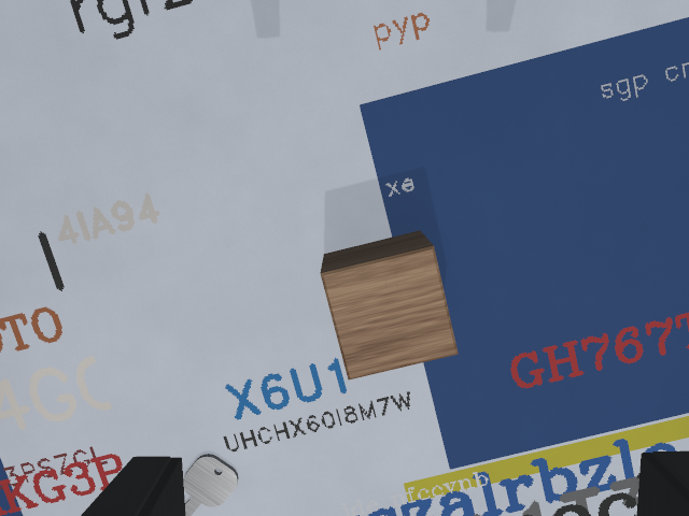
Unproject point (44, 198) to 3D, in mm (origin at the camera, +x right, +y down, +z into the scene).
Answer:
(-141, -28, 289)

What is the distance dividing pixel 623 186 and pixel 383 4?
14.0 centimetres

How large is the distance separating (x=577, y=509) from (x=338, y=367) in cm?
14.6

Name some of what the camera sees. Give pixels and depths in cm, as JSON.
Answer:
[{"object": "block", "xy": [388, 304], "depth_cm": 25.0}, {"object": "key", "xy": [209, 483], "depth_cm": 31.3}]

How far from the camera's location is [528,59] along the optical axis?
0.278 meters

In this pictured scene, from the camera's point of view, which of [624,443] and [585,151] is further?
[624,443]

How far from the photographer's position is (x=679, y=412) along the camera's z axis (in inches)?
12.17

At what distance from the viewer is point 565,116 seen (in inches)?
11.12

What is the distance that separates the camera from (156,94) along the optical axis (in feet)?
0.920

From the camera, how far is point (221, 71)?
0.279 metres

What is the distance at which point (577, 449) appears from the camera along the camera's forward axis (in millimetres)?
313

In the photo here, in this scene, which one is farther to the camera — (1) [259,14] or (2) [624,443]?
(2) [624,443]

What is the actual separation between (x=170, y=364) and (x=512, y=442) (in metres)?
0.177

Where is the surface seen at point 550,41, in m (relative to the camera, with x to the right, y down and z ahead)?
(0.093, -0.098, 0.276)

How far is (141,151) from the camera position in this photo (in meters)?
0.285

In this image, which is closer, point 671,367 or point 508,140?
point 508,140

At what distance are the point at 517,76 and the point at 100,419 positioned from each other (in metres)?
0.262

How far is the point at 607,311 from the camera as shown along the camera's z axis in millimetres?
299
